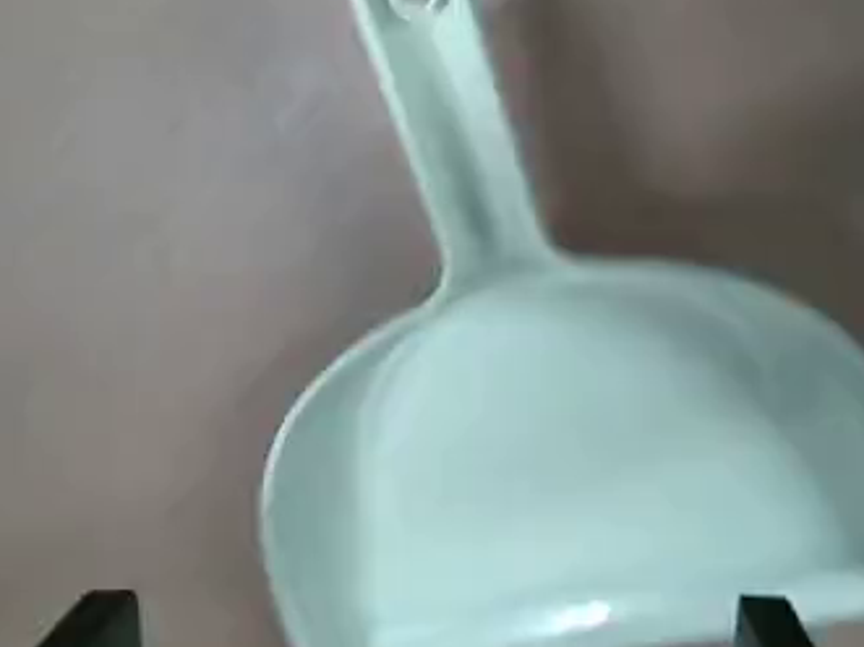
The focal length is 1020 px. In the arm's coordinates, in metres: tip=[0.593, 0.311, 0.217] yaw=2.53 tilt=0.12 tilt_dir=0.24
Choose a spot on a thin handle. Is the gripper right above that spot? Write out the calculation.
Thin handle: pixel (426, 45)
Spot straight below the gripper: (531, 295)
Gap right in the image ~ -0.031 m
Gap up in the image ~ 0.087 m
Image right, in the arm's axes = (cos(yaw), sin(yaw)) = (cos(2.53), sin(2.53)) = (-0.819, 0.574)
Image up, in the arm's axes = (-sin(yaw), cos(yaw)) = (-0.574, -0.819)
Move = gap right * image right + gap up * image up = -0.031 * (-0.819, 0.574) + 0.087 * (-0.574, -0.819) = (-0.025, -0.089) m
Goal = tip + move = (0.593, 0.311) + (-0.025, -0.089) = (0.568, 0.222) m
Distance to move = sqrt((-0.025)**2 + (-0.089)**2) = 0.092 m
Lined up (within 0.02 m)? 0.092 >= 0.02, so no
